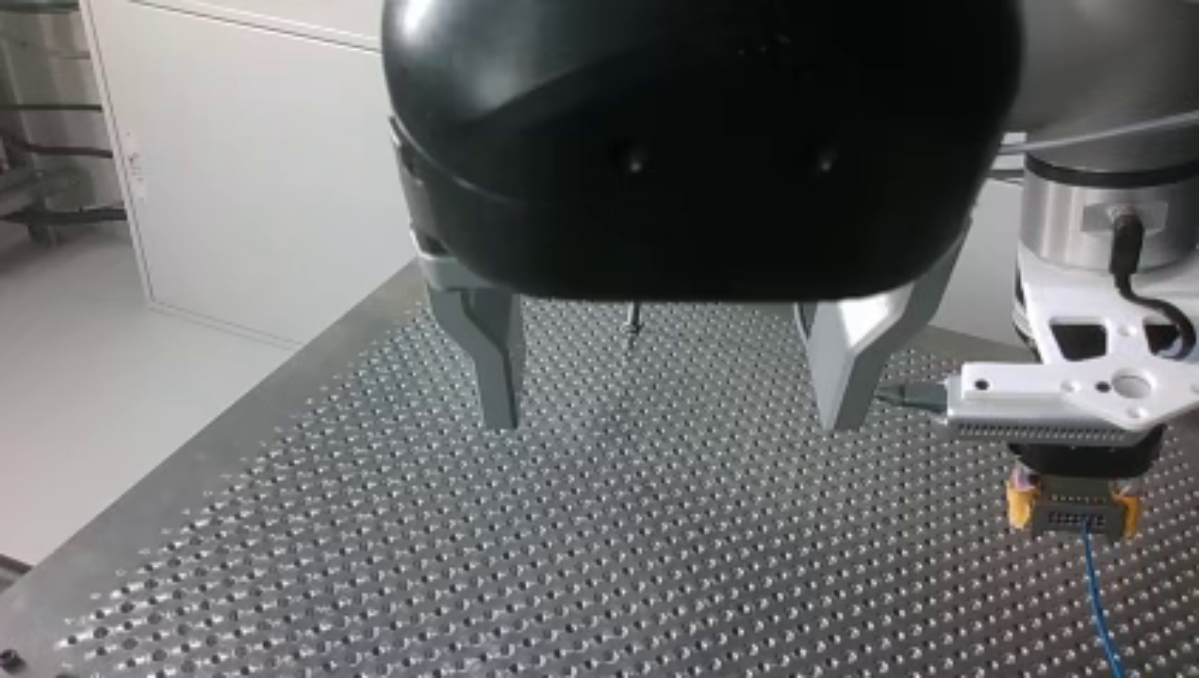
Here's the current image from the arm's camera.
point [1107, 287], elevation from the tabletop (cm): 26.1
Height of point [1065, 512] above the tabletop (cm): 13.3
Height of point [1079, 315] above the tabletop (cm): 25.0
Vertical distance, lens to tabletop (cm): 43.9
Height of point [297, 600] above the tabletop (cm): 0.0
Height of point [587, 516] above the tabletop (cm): 0.0
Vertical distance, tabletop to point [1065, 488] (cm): 15.1
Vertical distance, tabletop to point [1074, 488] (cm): 15.2
